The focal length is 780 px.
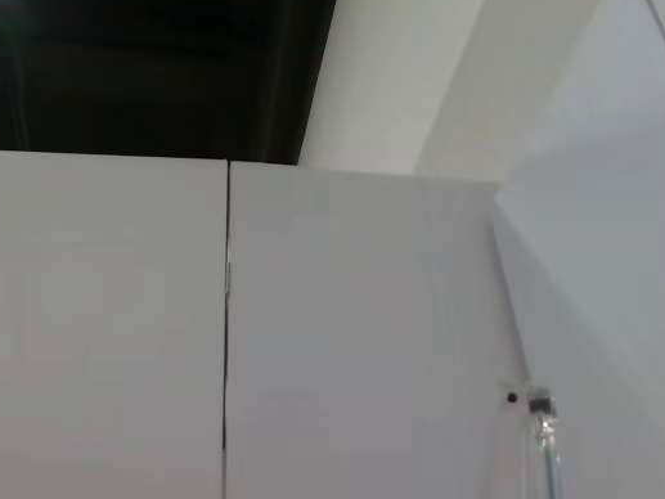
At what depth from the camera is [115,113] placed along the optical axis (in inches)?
130.86

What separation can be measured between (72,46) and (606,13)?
2.648m

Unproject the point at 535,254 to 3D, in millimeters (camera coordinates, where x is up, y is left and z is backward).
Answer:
(-5, -240, -921)

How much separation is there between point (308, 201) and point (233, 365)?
9.63 inches

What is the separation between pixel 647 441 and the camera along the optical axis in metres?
0.686

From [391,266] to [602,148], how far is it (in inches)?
11.40

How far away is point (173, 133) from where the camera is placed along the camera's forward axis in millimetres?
3429

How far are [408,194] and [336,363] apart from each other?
10.45 inches

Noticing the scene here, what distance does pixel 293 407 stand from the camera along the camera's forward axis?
853 mm

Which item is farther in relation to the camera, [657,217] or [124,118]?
[124,118]

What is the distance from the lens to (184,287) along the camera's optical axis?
2.998 feet

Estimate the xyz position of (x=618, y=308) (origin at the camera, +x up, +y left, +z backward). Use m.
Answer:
(-0.057, -0.275, -0.754)

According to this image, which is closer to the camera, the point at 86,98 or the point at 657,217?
the point at 657,217

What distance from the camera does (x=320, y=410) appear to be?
85.6 centimetres

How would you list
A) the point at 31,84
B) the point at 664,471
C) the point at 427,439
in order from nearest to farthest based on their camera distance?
the point at 664,471 → the point at 427,439 → the point at 31,84

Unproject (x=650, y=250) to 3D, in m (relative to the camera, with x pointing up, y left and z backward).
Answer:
(-0.001, -0.289, -0.710)

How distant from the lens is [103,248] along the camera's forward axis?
36.46 inches

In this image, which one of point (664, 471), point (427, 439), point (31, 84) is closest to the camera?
point (664, 471)

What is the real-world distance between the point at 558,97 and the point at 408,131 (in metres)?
0.631

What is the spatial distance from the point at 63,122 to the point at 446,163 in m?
2.438

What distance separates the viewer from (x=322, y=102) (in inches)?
93.18

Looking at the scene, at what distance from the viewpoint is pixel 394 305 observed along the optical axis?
0.937m

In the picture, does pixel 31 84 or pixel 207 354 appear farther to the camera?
pixel 31 84
